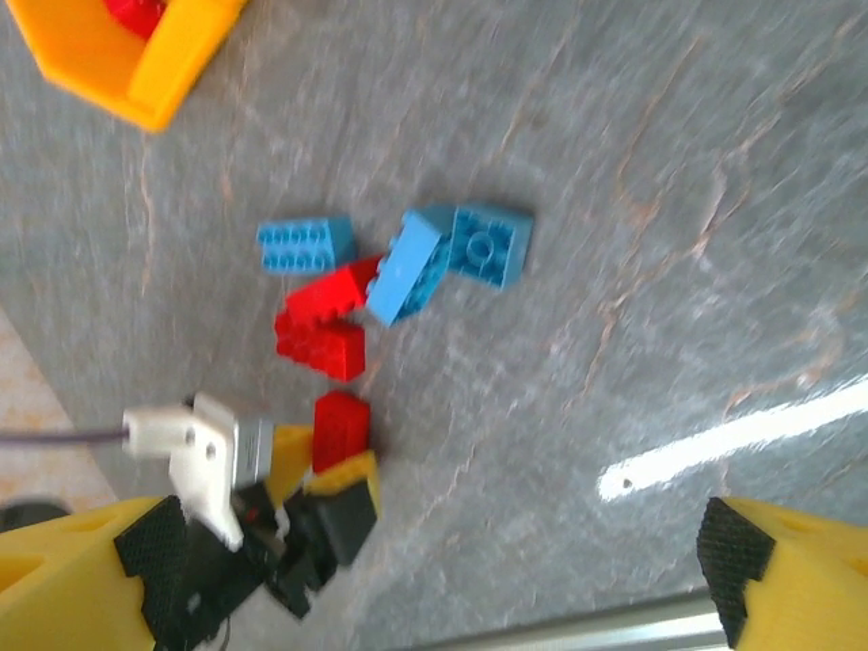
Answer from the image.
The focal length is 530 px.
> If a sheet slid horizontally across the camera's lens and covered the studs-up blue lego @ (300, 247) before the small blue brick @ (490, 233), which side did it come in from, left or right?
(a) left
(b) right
a
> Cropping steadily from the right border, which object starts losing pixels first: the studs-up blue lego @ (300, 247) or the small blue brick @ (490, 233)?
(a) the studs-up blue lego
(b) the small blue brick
b
